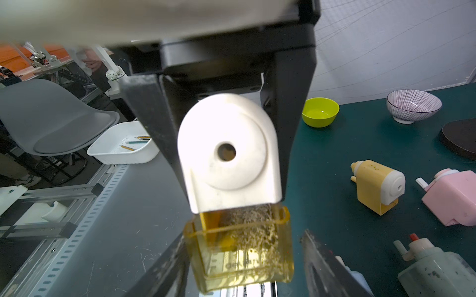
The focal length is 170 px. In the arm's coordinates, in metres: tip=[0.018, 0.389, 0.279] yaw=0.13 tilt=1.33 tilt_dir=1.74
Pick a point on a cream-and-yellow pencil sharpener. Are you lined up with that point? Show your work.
Cream-and-yellow pencil sharpener: at (379, 181)
Going straight down, the gripper lands at: (245, 240)
Error right in the image ≈ 0.210 m
Error up in the image ≈ 0.147 m
Image right, in the arm's axes = (cos(yaw), sin(yaw)) = (cos(0.13), sin(0.13)) = (0.992, 0.130)
Image up, in the arm's axes = (-sin(yaw), cos(yaw)) = (-0.130, 0.992)
Move = error right * image right + error up * image up = 0.210 * (0.992, 0.130) + 0.147 * (-0.130, 0.992) = (0.189, 0.173) m
Target = tip + move = (0.018, 0.389) + (0.189, 0.173) = (0.207, 0.562) m
Length of the move = sqrt(0.189^2 + 0.173^2) = 0.256 m
Lined up (within 0.02 m)? 0.256 >= 0.02, so no
